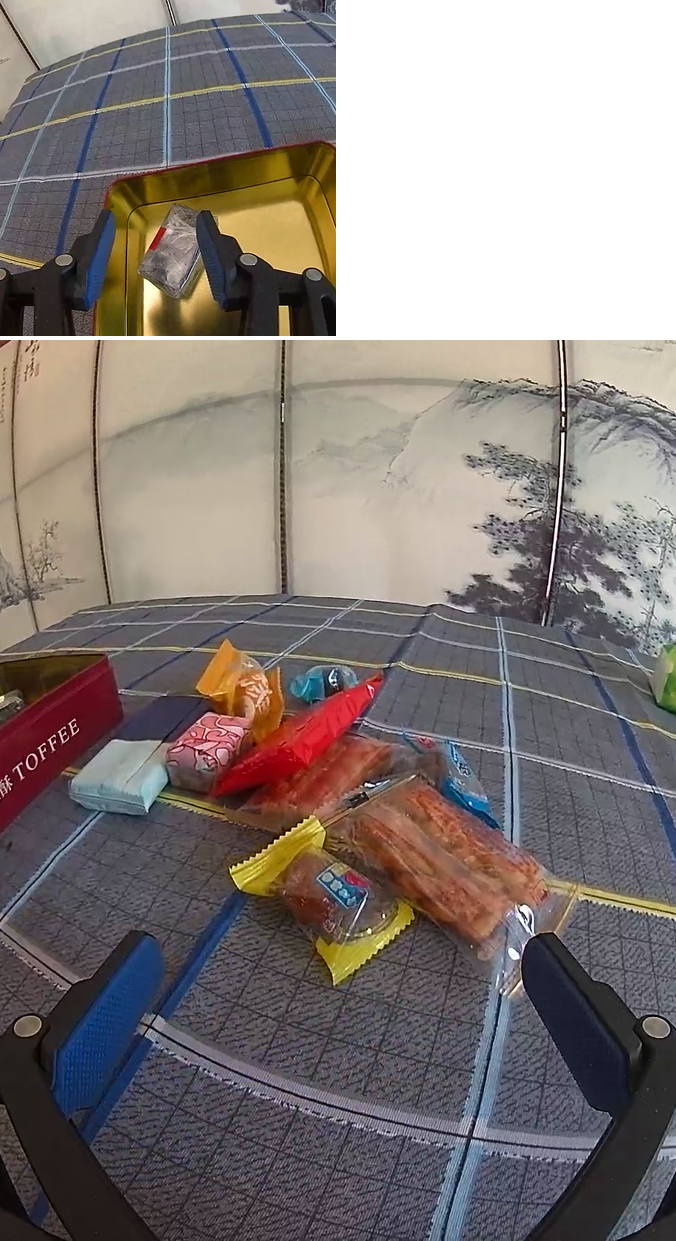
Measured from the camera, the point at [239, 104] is 25.4 cm away.
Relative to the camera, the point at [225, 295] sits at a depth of 6.7 cm.
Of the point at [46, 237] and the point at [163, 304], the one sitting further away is the point at [46, 237].
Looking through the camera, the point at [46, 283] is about 6.1 cm away.
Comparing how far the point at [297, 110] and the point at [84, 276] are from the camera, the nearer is the point at [84, 276].
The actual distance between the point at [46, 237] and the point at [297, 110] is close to 31.0 cm.
